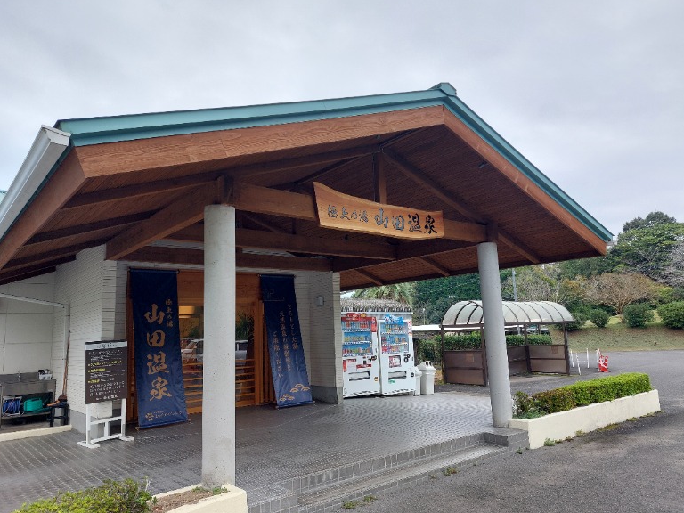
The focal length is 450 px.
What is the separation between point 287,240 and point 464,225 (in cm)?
259

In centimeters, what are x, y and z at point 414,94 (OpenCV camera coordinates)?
(77, -170, 475)

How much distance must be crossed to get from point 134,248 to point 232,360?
8.98 ft

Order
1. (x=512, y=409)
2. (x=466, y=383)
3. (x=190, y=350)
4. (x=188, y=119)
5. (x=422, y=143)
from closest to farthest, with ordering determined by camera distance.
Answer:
(x=188, y=119) → (x=422, y=143) → (x=512, y=409) → (x=190, y=350) → (x=466, y=383)

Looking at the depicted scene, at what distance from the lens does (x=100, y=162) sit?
2.94 meters

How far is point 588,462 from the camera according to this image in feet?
18.2

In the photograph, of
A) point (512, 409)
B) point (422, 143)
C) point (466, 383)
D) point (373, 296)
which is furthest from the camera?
point (373, 296)

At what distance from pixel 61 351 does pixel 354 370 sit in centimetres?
586

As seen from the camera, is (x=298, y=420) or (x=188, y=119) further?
(x=298, y=420)

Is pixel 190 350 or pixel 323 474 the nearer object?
pixel 323 474

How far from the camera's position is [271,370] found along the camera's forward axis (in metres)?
9.19

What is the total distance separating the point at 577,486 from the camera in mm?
4720

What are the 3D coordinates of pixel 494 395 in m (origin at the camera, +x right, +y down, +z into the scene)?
(2.27, 2.07, 6.69)

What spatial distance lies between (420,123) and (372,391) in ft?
24.0

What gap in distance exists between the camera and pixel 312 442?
19.5 feet

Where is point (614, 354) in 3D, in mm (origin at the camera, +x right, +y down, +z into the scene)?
(14274, 5097, 23591)

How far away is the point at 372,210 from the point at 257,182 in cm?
157

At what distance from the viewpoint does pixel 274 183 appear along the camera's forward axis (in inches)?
240

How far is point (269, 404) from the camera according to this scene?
9.10m

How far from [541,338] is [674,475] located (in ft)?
46.3

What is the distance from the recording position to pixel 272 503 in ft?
12.4

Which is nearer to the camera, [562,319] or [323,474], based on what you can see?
[323,474]

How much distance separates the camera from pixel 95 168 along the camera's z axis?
2.92 metres
